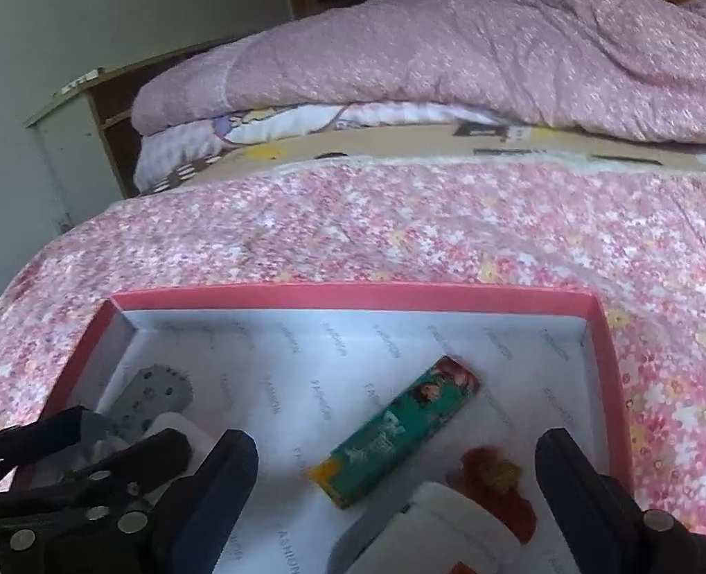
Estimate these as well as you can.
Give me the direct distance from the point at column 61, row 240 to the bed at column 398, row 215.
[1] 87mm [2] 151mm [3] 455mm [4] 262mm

3

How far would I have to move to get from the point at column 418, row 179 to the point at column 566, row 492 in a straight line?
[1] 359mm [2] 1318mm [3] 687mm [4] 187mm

1

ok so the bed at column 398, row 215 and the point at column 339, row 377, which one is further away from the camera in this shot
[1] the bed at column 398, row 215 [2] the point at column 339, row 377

1

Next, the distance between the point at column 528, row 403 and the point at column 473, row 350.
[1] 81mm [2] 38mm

2

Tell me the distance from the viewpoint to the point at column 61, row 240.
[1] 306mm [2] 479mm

2

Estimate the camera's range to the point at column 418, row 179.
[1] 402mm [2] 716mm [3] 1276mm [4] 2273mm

1

